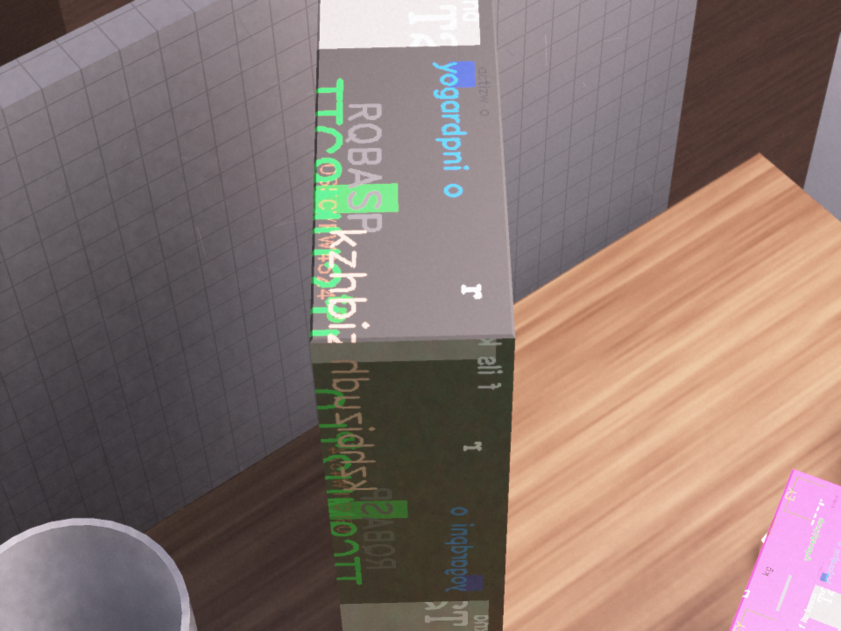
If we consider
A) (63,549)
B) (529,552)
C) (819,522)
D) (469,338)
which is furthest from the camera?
(529,552)

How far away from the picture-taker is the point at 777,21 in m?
2.204

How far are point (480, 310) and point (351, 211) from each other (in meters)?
0.050

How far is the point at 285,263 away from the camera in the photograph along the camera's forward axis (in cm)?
83.9

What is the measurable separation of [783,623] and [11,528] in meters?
0.395

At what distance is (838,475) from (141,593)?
1.040 feet

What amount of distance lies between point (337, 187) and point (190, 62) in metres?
0.230

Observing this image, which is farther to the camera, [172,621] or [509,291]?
[172,621]

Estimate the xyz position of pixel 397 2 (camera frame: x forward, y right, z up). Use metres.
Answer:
(0.542, -0.007, 0.097)

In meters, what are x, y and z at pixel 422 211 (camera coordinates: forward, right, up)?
(0.491, 0.001, 0.029)

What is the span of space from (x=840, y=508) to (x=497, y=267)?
0.227 metres

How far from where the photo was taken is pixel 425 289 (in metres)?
0.474

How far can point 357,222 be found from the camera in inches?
19.25

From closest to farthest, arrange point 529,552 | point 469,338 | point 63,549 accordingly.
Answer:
1. point 469,338
2. point 63,549
3. point 529,552

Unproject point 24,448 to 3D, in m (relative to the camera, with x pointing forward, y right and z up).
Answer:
(0.807, -0.182, -0.061)

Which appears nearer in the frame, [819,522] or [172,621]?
[819,522]

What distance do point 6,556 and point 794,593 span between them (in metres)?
0.292

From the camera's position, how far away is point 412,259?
48.0 cm

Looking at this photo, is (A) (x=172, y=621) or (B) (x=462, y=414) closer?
(B) (x=462, y=414)

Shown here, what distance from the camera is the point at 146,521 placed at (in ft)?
2.998

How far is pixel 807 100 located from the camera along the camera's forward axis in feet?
6.959

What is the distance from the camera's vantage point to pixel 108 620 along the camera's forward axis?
0.730 meters

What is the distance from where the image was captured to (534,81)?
868 millimetres
